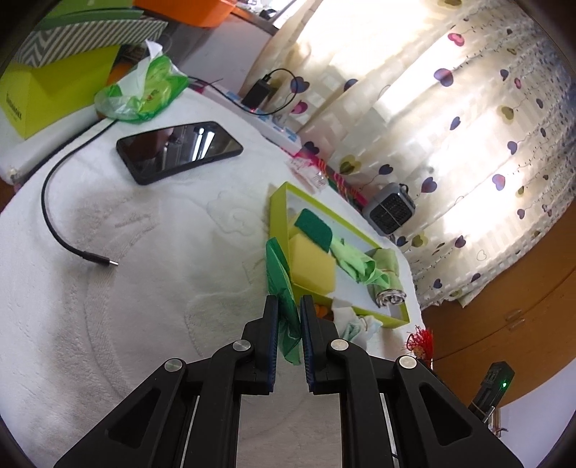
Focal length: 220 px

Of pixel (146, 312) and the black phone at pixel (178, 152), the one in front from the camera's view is pixel (146, 312).
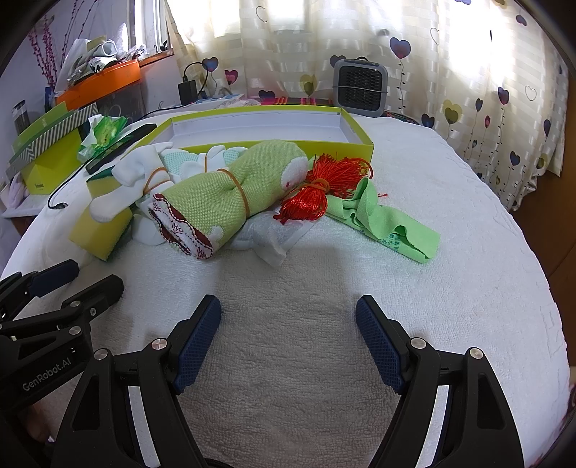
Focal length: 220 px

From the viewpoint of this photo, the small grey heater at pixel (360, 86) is 36.7 centimetres away.
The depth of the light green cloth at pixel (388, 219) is 13.9 centimetres.
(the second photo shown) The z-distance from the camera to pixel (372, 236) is 15.0 centimetres.
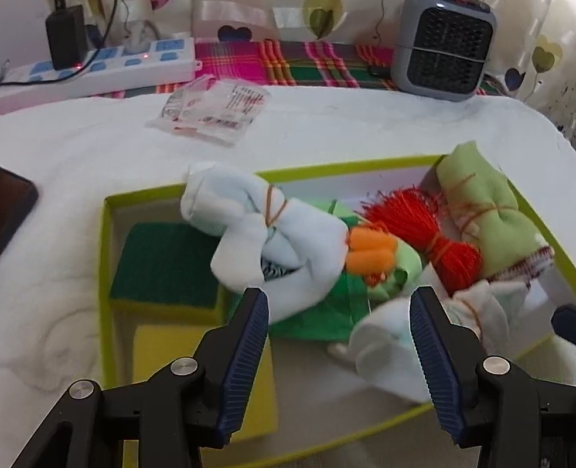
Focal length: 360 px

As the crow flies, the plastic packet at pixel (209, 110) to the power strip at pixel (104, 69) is 16.0 centimetres.
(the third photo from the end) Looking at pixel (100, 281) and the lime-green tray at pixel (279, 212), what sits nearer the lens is pixel (100, 281).
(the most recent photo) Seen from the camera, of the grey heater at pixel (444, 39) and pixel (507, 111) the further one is pixel (507, 111).
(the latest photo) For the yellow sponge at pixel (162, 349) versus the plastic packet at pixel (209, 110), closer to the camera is the yellow sponge.
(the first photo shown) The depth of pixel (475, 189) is 51.3 centimetres.
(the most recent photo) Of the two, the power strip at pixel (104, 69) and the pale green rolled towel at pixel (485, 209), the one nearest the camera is the pale green rolled towel.
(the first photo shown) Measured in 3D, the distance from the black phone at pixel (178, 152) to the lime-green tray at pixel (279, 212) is 13.8 centimetres.
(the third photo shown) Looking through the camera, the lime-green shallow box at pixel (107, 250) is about 17.6 centimetres away.
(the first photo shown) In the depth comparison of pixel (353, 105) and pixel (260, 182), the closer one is pixel (260, 182).
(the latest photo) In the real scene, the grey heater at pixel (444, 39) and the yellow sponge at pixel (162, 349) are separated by 39.3 centimetres, point to point.
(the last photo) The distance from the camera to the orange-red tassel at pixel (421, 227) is 20.7 centimetres.
